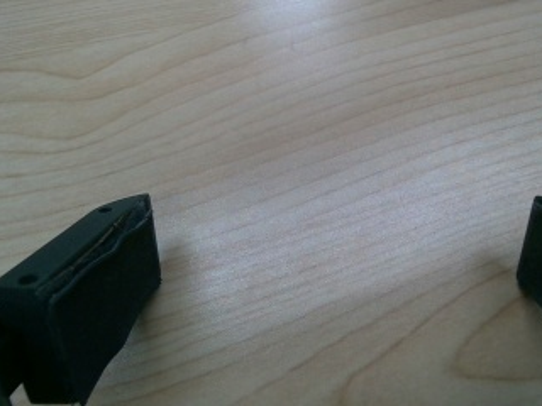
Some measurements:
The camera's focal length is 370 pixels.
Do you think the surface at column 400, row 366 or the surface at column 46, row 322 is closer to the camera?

The surface at column 46, row 322.

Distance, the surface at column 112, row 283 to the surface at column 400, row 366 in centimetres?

6.7 centimeters.

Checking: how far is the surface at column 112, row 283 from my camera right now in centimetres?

7.1 centimeters.

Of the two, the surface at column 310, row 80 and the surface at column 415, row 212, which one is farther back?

The surface at column 310, row 80.

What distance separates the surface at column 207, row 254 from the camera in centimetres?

10.2 centimeters.

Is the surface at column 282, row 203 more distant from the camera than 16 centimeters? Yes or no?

No.

